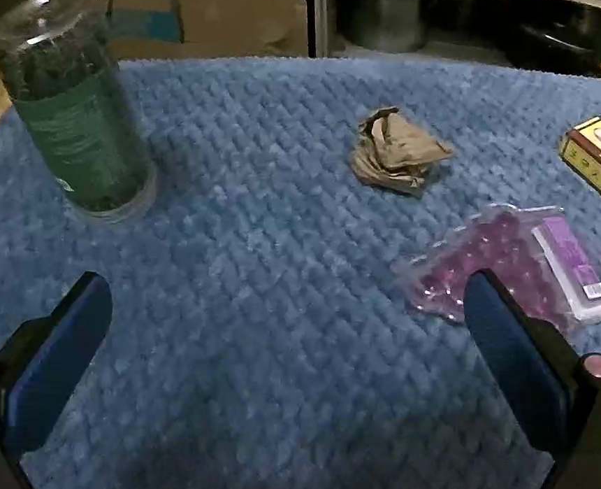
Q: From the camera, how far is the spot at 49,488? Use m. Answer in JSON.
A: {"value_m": 0.133}
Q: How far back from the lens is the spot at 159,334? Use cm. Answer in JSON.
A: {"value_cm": 18.9}
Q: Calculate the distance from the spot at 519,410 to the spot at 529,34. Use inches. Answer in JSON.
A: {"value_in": 30.6}
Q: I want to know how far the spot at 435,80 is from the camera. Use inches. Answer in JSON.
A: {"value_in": 12.5}
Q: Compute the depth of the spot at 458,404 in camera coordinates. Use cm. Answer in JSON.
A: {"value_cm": 16.5}
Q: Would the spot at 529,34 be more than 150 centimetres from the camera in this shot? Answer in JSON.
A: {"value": false}
